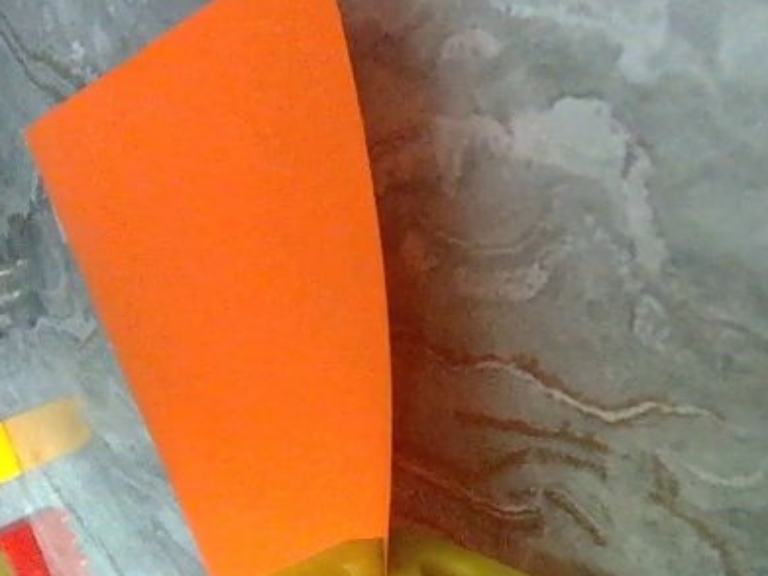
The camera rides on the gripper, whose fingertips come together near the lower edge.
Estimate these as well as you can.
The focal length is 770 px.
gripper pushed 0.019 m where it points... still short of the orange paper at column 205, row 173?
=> yes
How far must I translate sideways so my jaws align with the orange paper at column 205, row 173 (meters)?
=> 0.027 m left
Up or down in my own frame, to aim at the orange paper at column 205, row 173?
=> up
